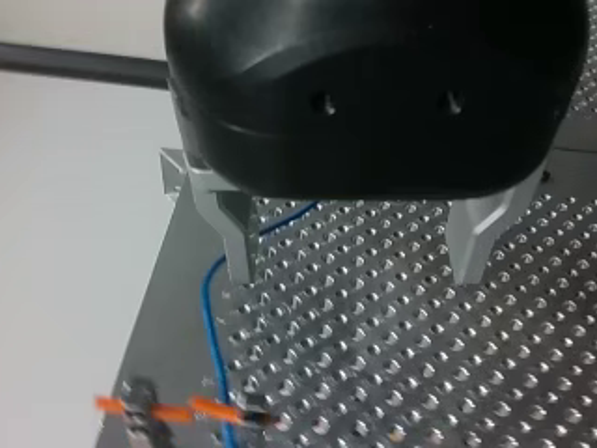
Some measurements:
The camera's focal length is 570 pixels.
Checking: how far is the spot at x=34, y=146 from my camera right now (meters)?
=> 0.464 meters
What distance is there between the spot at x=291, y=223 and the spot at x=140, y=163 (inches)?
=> 5.5 inches
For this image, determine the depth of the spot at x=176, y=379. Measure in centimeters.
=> 31.2 centimeters
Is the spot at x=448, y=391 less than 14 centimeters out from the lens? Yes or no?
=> No
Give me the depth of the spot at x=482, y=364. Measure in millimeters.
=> 331 millimeters
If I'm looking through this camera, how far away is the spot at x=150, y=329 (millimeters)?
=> 335 millimeters
